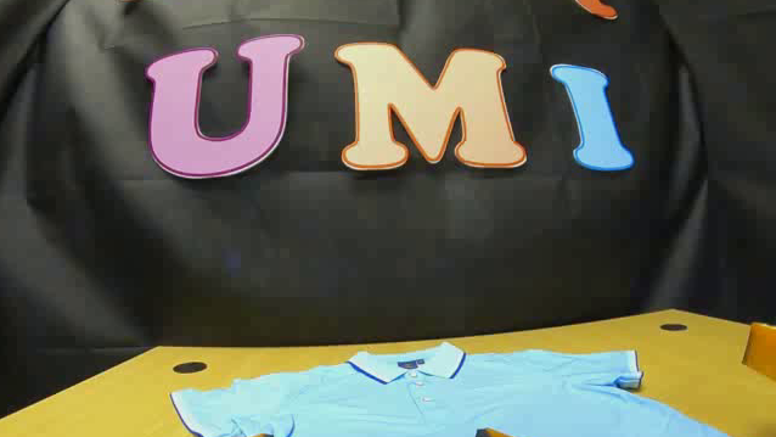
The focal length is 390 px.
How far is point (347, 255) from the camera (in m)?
0.65
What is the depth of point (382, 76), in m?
0.62
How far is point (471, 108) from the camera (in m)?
0.63
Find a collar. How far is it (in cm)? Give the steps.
Position in the image: (444, 357)
Opposite edges: (356, 368), (464, 358)
Apparent size = sqrt((464 - 356)**2 + (368 - 358)**2) = 108 px
True size ~ 13.9 cm
Distance from the camera = focal length * true size / apparent size = 390 * 13.9 / 108 = 50.2 cm
